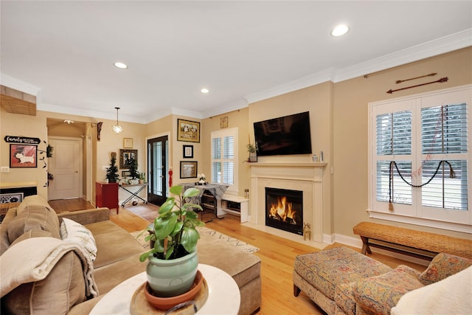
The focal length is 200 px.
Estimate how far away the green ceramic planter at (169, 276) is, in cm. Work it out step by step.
Opposite edges: (146, 271), (197, 271)
Actual span ≈ 22.1 cm
Span in the image = 197 - 146 = 51 px
Depth = focal length × actual span / span in the image = 200 × 22.1 / 51 = 86.7 cm
